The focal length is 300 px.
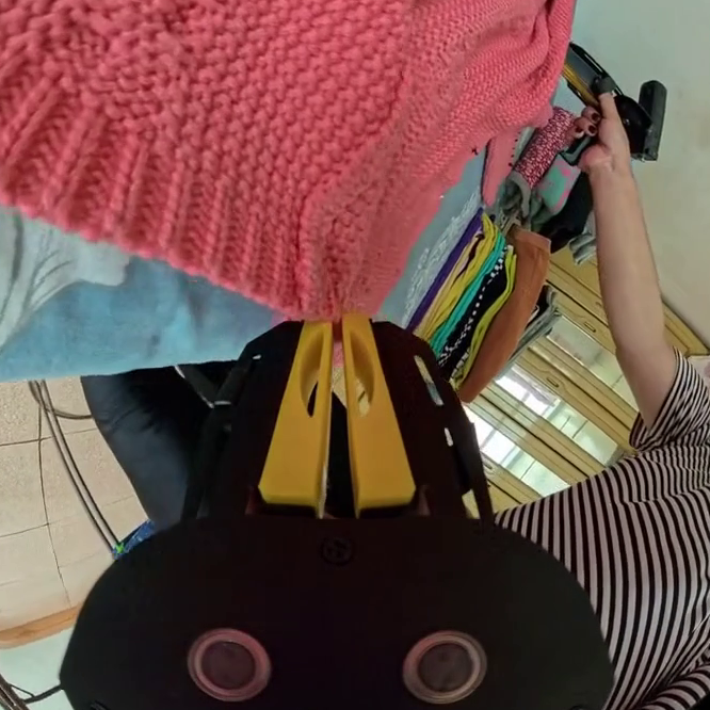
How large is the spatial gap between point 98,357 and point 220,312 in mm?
70

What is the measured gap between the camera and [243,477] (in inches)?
2.61

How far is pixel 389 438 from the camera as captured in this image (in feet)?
0.256

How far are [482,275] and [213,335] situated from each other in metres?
0.535

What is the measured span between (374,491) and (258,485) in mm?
27

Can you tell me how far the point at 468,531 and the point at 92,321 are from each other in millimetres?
147

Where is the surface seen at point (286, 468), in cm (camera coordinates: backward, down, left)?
(-7.0, 2.8, 1.6)

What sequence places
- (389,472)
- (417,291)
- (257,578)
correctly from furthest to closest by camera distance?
(417,291), (389,472), (257,578)

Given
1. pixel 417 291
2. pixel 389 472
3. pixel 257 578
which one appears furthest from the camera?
pixel 417 291

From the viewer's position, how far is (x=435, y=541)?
52 mm

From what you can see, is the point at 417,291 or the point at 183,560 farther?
the point at 417,291

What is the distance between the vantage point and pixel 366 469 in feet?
0.234

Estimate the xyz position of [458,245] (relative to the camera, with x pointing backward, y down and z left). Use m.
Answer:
(-0.530, -0.205, -0.201)

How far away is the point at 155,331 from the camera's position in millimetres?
126

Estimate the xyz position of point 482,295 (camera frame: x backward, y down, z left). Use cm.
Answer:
(-56.4, -11.4, -25.7)

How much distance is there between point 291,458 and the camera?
72 mm

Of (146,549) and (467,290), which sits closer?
(146,549)

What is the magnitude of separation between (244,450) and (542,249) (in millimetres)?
637

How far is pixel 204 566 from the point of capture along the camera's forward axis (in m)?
0.045

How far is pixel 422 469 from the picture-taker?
0.071 metres

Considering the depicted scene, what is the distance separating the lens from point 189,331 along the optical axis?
0.473 feet

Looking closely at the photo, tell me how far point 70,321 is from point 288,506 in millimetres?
112

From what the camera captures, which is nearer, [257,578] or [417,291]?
[257,578]
